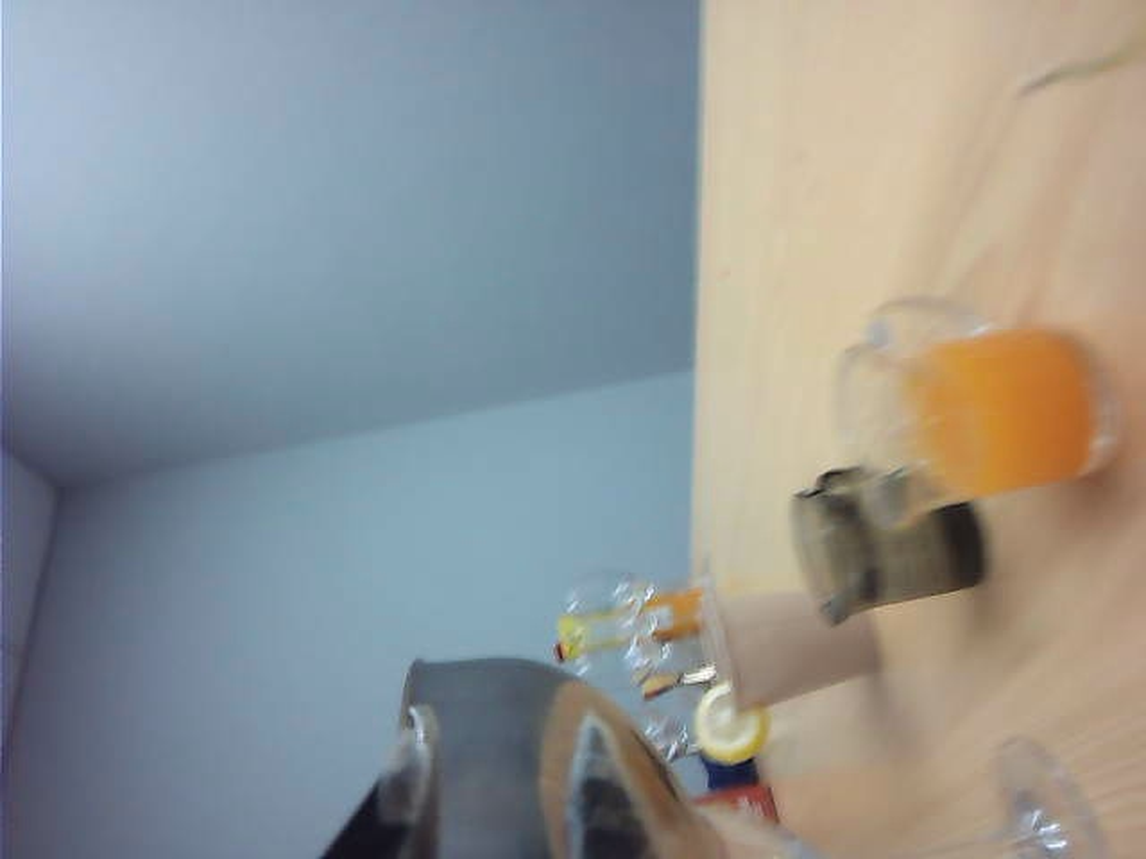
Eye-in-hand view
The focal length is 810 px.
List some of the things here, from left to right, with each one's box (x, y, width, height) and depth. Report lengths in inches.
1. clear wine glass: [564, 569, 107, 116], 46.0 in
2. clear wine glass: [637, 705, 58, 57], 41.8 in
3. beige cup: [702, 585, 177, 124], 18.9 in
4. dark glass cup: [791, 467, 194, 158], 13.3 in
5. glass of orange juice: [836, 297, 281, 227], 9.6 in
6. clear wine glass: [892, 737, 216, 122], 12.6 in

